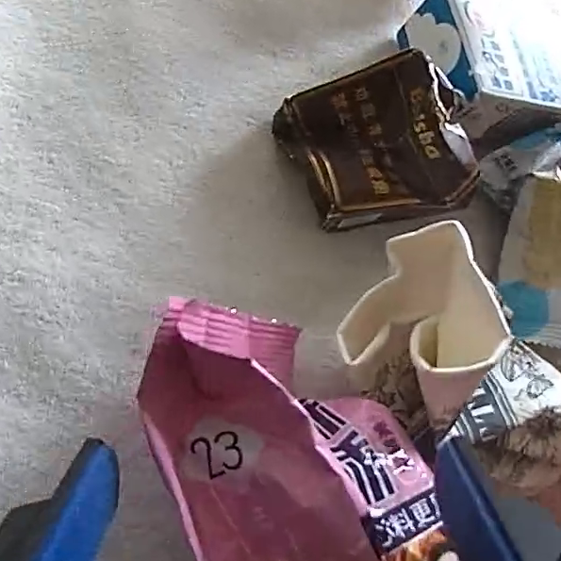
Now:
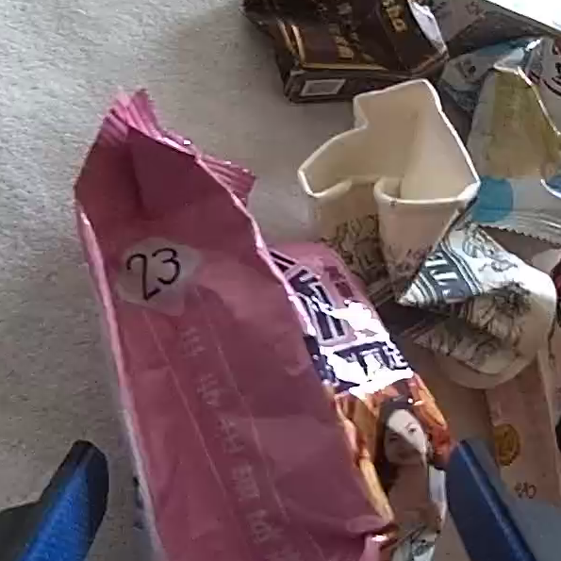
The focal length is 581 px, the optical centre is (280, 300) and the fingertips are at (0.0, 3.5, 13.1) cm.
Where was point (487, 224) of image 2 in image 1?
[524, 338]
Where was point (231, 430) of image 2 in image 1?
out of view
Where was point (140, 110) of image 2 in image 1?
[191, 313]
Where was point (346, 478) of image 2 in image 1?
out of view
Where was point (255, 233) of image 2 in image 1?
[310, 424]
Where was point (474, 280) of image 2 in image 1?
[510, 411]
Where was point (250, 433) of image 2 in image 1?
out of view
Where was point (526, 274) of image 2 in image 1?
out of view
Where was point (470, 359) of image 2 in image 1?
[508, 478]
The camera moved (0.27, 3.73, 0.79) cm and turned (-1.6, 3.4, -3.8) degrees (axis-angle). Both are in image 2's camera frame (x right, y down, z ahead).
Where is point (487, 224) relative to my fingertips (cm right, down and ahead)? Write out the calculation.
Match in image 1: (524, 338)
Lens distortion: significant, but it mostly cancels in the depth
Without the rotation = (524, 338) rotated by (1.6, -3.4, 3.8) degrees = (482, 336)
Parallax in y = 336 − 224 = 112 px
Pixels from centre = 336 − 300 = 36 px
Depth = (focal length × move down − pixels from centre × move ahead) ÷ parallax = (581 × 3.73 − 36 × 0.79) ÷ 112 = (2167.13 − 28.44) ÷ 112 = 2138.69 ÷ 112 = 19.1 cm
Right of the camera ≈ 7.2 cm
Down from the camera ≈ -2.6 cm
Offset = (right, down, depth) − fingertips = (7.2, -2.6, 19.1) − (0.0, 3.5, 13.1) = (7.2, -6.1, 6.0) cm
Would closing now pinch that exact spot? no
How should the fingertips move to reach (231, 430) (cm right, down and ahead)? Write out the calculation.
Match in image 1: out of view, so can't triangulate
Estimated depth ≈ 11.2 cm
Right of the camera = (x − centre x) × depth ÷ focal length = (231 − 280) × 11.2 ÷ 581 = -0.9 cm
Down from the camera = (y − centre y) × depth ÷ focal length = (430 − 300) × 11.2 ÷ 581 = 2.5 cm
Offset = (right, down, depth) − fingertips = (-0.9, 2.5, 11.2) − (0.0, 3.5, 13.1) = (-0.9, -1.0, -1.9) cm
Would closing now pinch that exact spot? maybe
